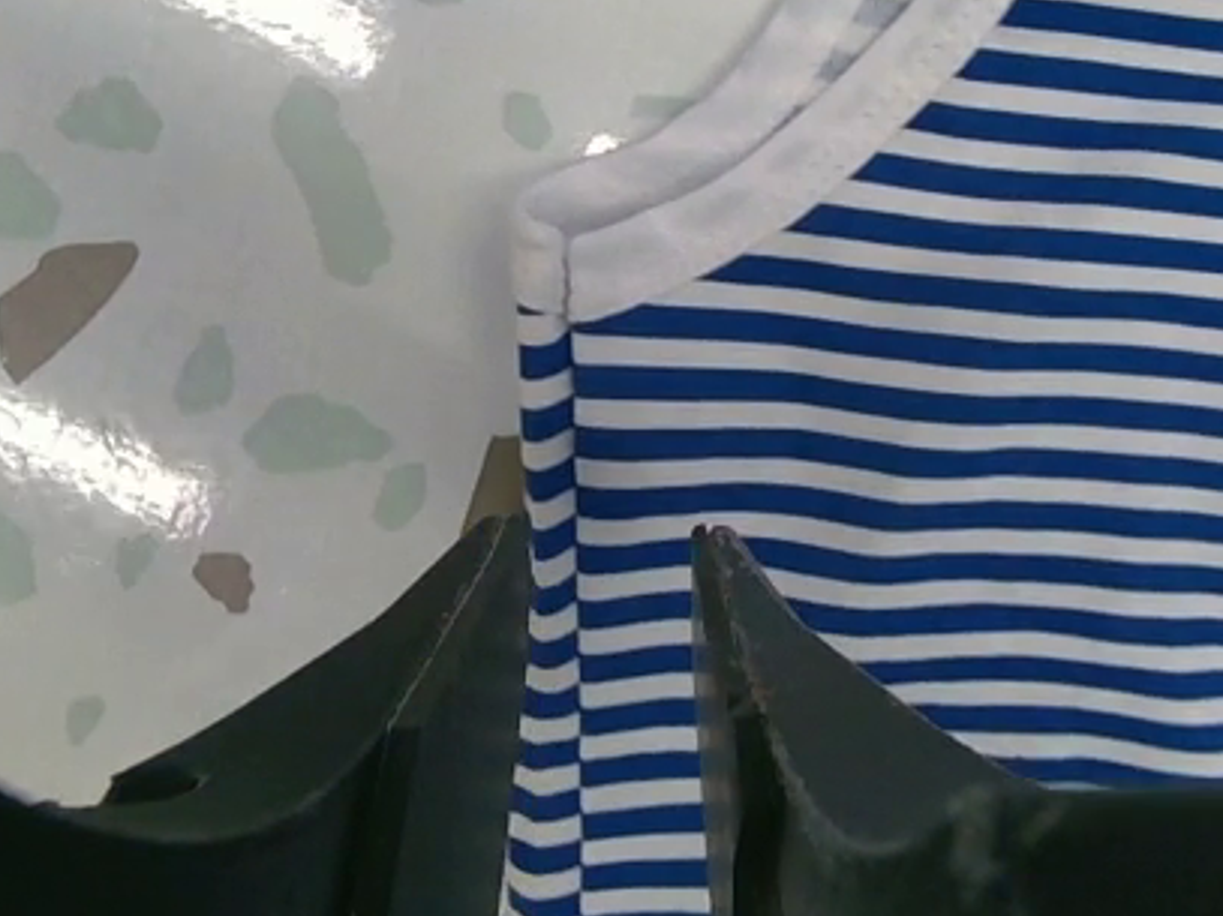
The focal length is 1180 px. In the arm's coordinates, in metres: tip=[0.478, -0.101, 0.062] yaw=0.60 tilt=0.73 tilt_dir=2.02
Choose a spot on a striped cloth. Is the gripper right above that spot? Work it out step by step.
Striped cloth: at (1104, 397)
Where the gripper would land: (582, 470)
Offset right in the image ≈ 0.091 m
Offset up in the image ≈ 0.011 m
Image right, in the arm's axes = (cos(yaw), sin(yaw)) = (cos(0.60), sin(0.60)) = (0.825, 0.565)
Image up, in the arm's axes = (-sin(yaw), cos(yaw)) = (-0.565, 0.825)
Move = offset right · image right + offset up · image up = 0.091 · (0.825, 0.565) + 0.011 · (-0.565, 0.825) = (0.069, 0.060) m
Goal = tip + move = (0.478, -0.101) + (0.069, 0.060) = (0.547, -0.041) m
Length of the move = √(0.069² + 0.060²) = 0.091 m
Lined up (within 0.02 m)? 0.091 ≥ 0.02, so no
